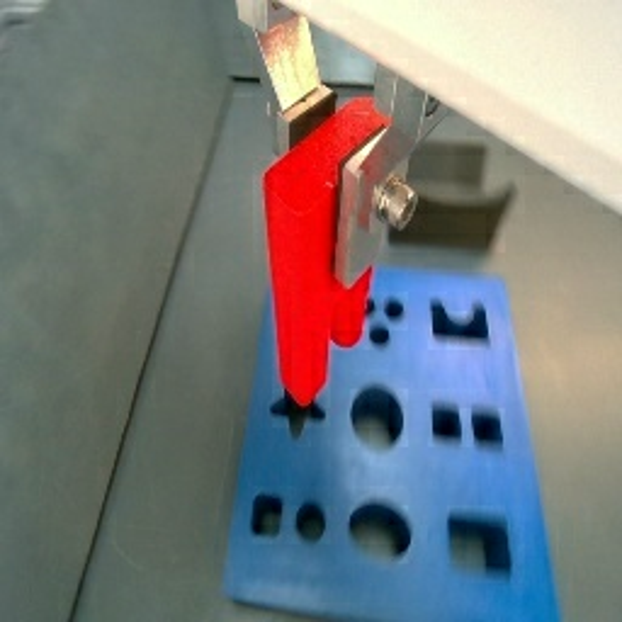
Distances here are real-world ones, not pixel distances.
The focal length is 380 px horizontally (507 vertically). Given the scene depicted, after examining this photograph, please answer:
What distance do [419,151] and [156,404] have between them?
375 millimetres

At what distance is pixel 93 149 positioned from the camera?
39.3 cm

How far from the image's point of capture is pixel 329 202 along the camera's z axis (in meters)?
0.12

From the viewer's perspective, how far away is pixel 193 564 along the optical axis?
31.5 cm

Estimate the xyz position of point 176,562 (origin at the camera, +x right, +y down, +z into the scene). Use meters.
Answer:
(-0.107, 0.156, 0.316)

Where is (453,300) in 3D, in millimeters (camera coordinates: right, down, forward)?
(140, -10, 356)

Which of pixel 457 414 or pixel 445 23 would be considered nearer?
pixel 445 23

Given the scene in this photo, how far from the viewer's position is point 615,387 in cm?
36.7

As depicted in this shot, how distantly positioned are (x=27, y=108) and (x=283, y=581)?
386mm

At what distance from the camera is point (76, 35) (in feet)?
1.32

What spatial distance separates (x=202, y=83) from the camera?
0.55m

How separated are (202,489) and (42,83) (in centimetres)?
33.1

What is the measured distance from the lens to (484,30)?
6.7cm

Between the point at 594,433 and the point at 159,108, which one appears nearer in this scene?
the point at 594,433

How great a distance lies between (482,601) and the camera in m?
0.26

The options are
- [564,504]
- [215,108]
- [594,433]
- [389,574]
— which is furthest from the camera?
[215,108]

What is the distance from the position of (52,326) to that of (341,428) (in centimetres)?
25.9

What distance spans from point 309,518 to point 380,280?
0.574 feet

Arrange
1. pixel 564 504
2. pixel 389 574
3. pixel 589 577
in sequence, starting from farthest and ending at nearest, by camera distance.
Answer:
pixel 564 504 > pixel 589 577 > pixel 389 574

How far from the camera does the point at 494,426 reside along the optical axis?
1.028 feet

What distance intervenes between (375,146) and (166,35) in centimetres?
50.9

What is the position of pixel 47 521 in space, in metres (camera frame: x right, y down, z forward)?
(-0.203, 0.123, 0.298)

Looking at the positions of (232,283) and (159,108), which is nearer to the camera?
(232,283)
